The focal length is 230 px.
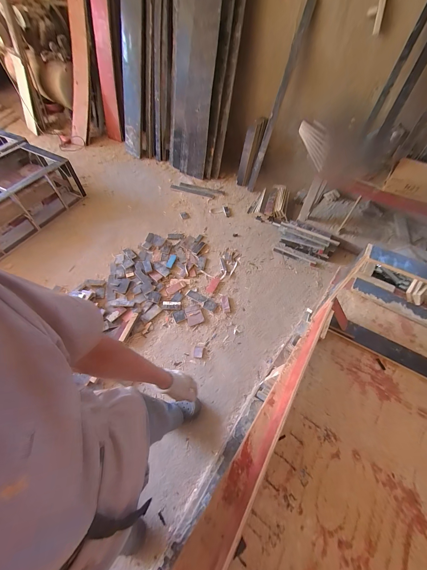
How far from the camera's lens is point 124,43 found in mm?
1812

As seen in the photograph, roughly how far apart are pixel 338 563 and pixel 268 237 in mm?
1950

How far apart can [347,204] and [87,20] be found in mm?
2545

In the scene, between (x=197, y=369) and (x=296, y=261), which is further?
(x=296, y=261)

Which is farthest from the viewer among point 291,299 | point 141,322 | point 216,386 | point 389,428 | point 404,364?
point 291,299

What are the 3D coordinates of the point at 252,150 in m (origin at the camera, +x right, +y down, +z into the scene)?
(0.397, -1.377, 2.316)

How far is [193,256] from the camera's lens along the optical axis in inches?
79.09

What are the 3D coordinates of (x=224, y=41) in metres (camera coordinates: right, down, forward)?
(0.084, -1.932, 1.792)

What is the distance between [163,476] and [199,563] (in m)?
0.72

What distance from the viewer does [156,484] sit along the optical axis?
1.18 m

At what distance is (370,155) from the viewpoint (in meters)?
1.69

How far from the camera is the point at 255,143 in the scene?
2.24 metres

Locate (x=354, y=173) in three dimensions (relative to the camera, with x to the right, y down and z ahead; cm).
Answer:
(108.7, -85.9, 173.7)

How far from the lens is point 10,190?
5.905 feet

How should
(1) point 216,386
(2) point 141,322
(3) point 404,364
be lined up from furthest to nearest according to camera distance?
(2) point 141,322 → (1) point 216,386 → (3) point 404,364

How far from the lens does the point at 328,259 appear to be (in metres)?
1.98

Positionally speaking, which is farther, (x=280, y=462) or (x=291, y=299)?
(x=291, y=299)

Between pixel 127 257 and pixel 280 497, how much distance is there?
1.82m

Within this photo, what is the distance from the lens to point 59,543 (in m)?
0.25

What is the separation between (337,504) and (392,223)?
7.431 feet

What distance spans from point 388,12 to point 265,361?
244.2 cm

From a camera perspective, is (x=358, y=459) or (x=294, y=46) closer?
(x=358, y=459)

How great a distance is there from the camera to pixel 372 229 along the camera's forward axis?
1.97 meters
